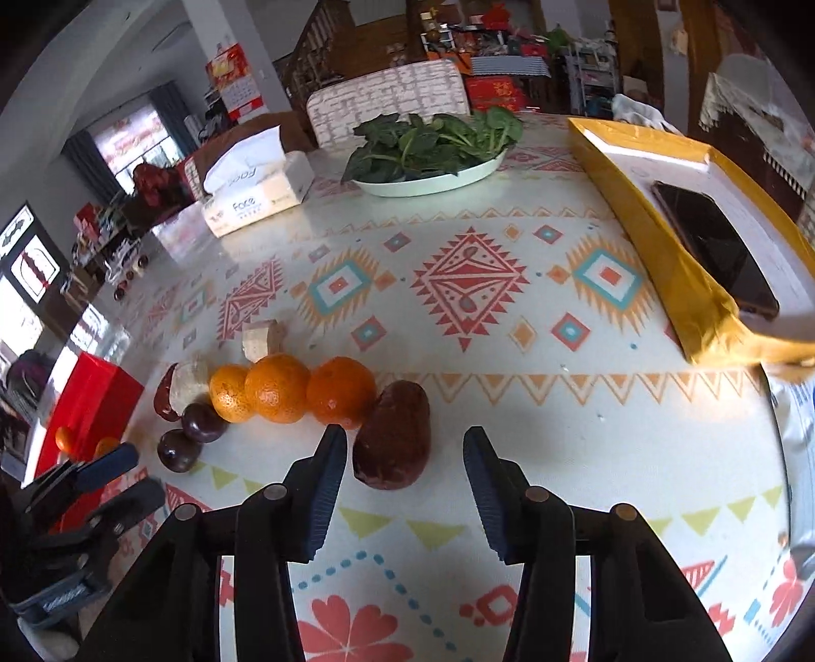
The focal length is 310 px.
(1) Using the camera axes x right, y down, z forward, what are the x, y, z coordinates of the big dark red date in m?
Solution: (-0.004, 0.033, 0.111)
